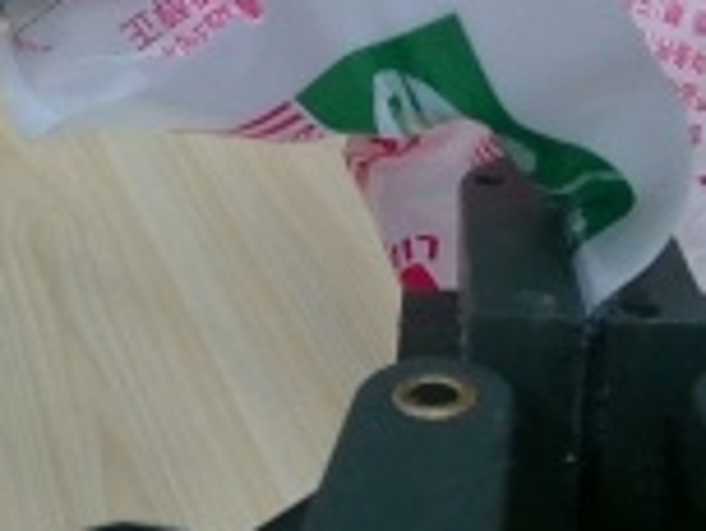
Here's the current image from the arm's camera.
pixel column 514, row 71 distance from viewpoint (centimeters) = 8.3
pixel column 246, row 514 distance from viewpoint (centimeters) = 29.1
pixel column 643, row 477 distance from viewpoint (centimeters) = 8.3
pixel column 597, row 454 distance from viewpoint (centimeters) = 8.3
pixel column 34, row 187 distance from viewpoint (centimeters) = 40.3
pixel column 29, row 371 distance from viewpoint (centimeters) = 34.5
